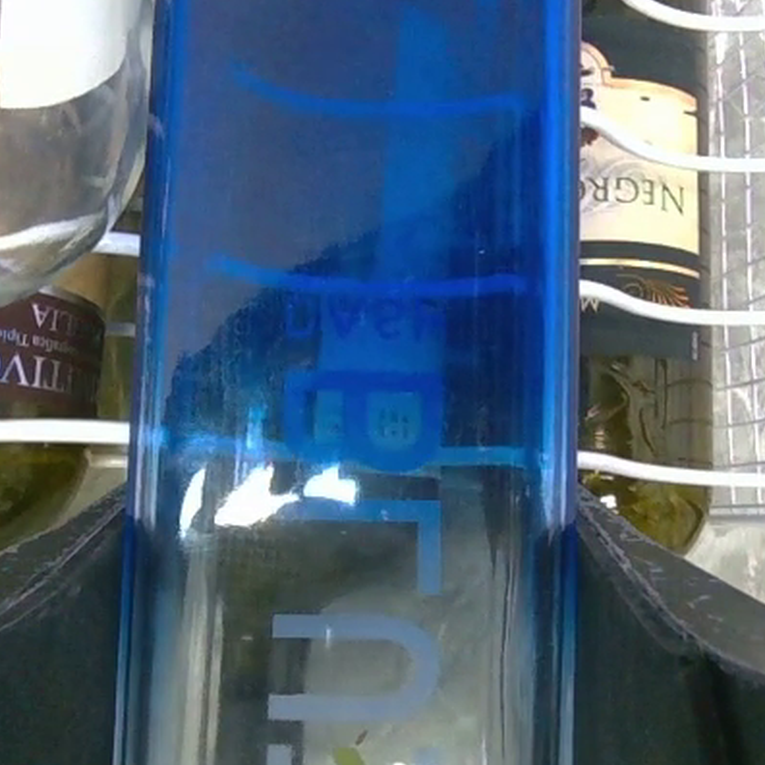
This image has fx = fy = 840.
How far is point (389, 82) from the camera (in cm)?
10.9
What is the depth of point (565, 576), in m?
0.109
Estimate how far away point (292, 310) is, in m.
0.106
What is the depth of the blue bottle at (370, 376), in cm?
10.9
